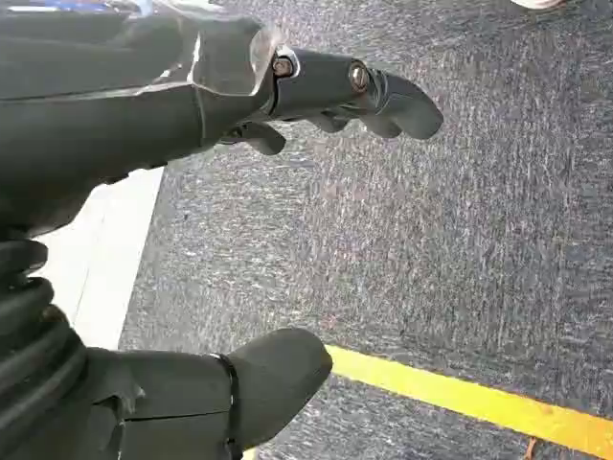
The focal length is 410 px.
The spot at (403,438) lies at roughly 599 millimetres from the camera.
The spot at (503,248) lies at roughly 566 millimetres from the camera.
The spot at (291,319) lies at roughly 789 millimetres from the camera.
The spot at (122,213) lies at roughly 1165 millimetres from the camera.
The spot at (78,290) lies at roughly 1124 millimetres from the camera.
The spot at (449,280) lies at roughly 607 millimetres from the camera.
